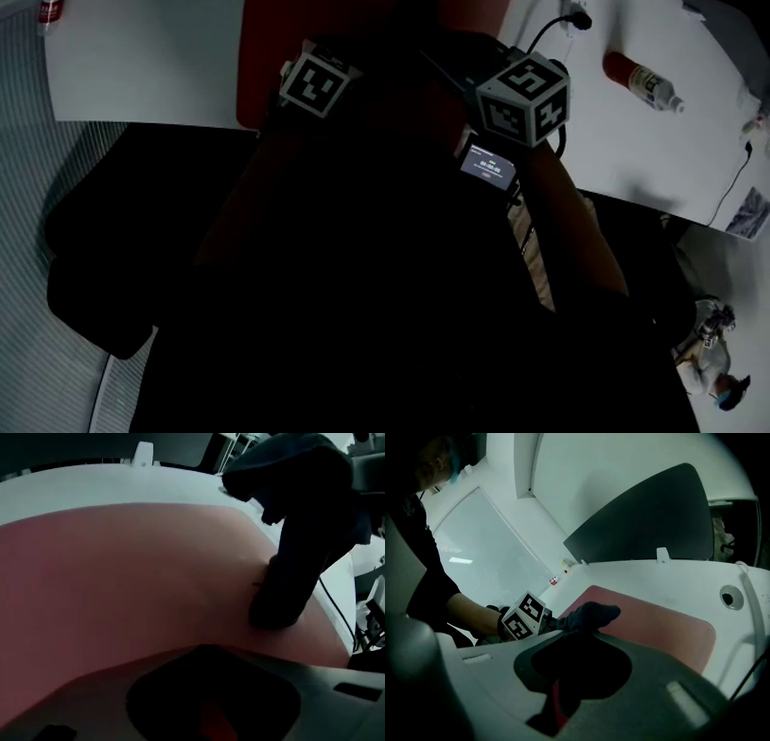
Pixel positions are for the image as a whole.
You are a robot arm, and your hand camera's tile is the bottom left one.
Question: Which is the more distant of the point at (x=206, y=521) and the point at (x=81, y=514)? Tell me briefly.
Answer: I'd go with the point at (x=206, y=521).

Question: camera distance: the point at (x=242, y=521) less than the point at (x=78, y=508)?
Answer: No

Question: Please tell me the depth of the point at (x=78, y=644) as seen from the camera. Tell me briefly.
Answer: That's 8.5 cm.

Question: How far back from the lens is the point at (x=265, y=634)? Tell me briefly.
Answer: Somewhere near 13.9 cm.

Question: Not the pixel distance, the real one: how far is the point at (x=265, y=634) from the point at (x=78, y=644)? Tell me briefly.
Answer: It comes to 16.7 cm.

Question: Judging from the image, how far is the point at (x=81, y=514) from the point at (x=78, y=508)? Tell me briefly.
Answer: They're about 1.4 cm apart.

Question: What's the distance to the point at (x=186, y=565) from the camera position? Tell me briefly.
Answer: Estimated at 15.2 cm.

